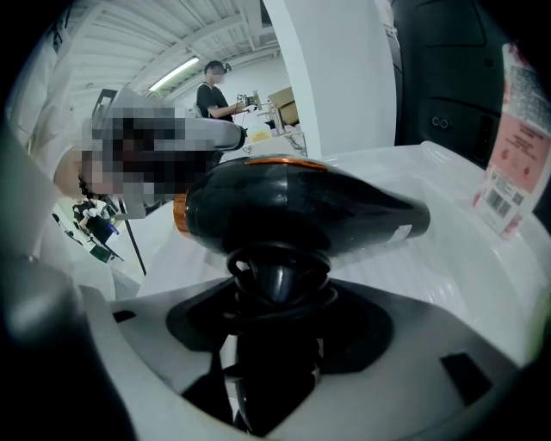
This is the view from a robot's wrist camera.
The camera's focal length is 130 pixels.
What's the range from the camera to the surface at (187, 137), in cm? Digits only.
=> 8.2
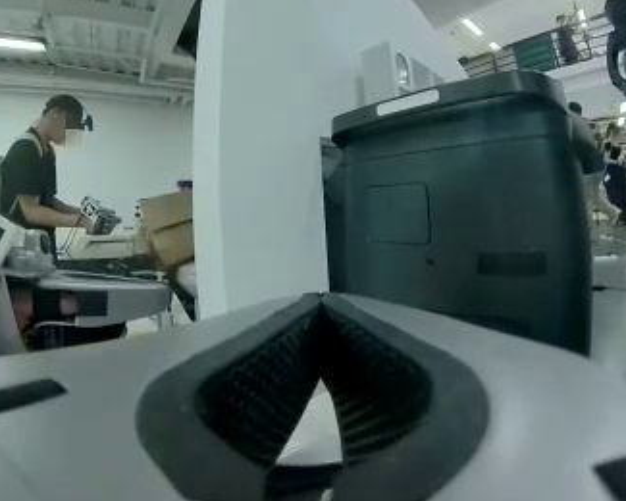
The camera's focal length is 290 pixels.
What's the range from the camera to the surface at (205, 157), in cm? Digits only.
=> 57.4
